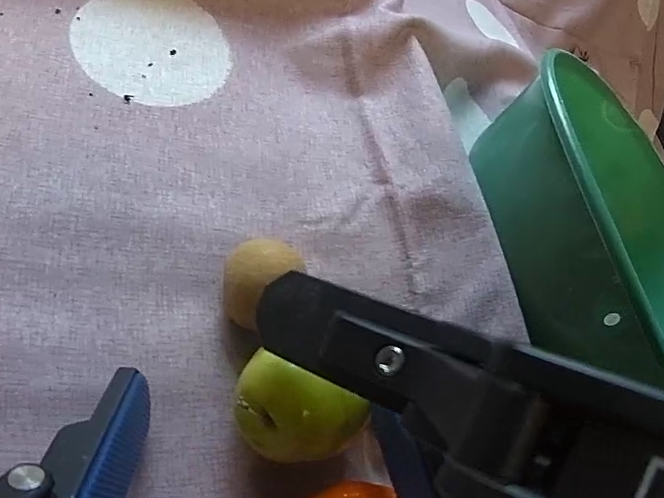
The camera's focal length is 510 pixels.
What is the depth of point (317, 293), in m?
0.10
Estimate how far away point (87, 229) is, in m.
0.14
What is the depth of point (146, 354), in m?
0.13
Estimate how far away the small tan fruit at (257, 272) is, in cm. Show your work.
Real size ~ 2.5 cm
Edge pixels: (226, 311), (283, 242)
Size in pixels = sqrt((283 - 226)**2 + (311 - 242)**2) = 89 px
Depth = focal length * real size / size in pixels = 510 * 2.5 / 89 = 14.3 cm
